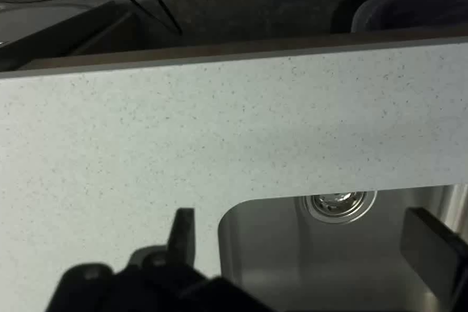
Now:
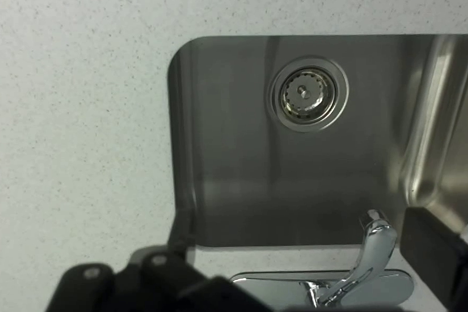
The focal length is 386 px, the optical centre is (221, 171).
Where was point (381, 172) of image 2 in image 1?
hidden
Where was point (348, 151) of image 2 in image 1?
[377, 237]
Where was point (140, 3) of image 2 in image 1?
[192, 180]
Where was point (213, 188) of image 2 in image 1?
[250, 277]
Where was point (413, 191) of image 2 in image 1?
hidden
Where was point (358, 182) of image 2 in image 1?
[388, 263]
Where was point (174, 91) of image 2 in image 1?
[222, 235]
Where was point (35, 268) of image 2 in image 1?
out of view
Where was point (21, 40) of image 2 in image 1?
[87, 213]
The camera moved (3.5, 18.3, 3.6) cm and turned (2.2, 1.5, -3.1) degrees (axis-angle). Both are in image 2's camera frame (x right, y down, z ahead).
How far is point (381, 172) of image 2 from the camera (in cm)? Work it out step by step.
In image 1: hidden, so can't triangulate
Depth ≈ 62.6 cm
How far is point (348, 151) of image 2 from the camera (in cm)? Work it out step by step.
In image 1: (377, 237)
Lens distortion: small
Corrected for the turn = (377, 237) rotated by (-2.2, -1.5, 3.1) degrees = (362, 260)
Disparity in y = 260 − 151 = 109 px
Pixels from centre = 260 − 171 = 89 px
Depth = (focal length × move down − pixels from centre × move ahead) / disparity = (386 × 18.3 − 89 × 3.6) / 109 = (7063.8 − 320.4) / 109 = 6743.4 / 109 = 61.9 cm
